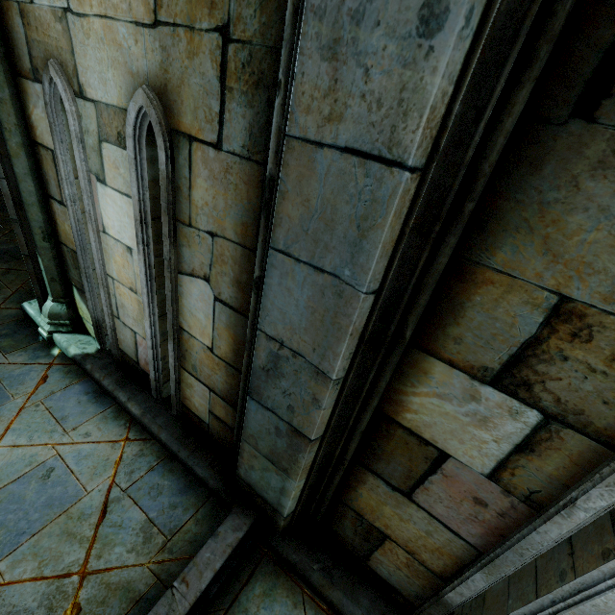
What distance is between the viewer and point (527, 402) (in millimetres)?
1158

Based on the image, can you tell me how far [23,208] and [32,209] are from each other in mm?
159

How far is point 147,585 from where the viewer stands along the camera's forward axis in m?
2.01

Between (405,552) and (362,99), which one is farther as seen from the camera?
(405,552)

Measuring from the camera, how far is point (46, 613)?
1.82 metres

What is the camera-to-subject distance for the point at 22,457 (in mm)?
2473

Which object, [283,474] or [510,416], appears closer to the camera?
[510,416]

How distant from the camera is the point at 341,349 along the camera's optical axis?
4.27 feet

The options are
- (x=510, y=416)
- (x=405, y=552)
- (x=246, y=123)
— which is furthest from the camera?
(x=405, y=552)

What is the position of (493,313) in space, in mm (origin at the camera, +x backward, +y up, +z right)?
(-1110, -23, 671)

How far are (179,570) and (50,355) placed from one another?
8.59 ft

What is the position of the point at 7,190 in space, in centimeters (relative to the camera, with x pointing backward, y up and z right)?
(-284, 108, -277)

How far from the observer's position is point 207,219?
5.77 feet

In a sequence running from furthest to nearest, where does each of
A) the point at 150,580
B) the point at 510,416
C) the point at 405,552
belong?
1. the point at 150,580
2. the point at 405,552
3. the point at 510,416

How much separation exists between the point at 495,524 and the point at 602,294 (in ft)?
3.83

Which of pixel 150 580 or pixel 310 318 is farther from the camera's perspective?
pixel 150 580

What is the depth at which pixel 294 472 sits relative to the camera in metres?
1.85

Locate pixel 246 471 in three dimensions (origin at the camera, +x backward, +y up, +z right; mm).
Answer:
(-2186, -1164, -434)

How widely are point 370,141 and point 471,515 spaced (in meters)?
1.72

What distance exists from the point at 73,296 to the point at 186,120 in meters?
2.77

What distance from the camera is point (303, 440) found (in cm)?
169

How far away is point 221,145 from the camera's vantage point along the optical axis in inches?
59.5

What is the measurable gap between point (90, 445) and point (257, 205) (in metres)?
2.61
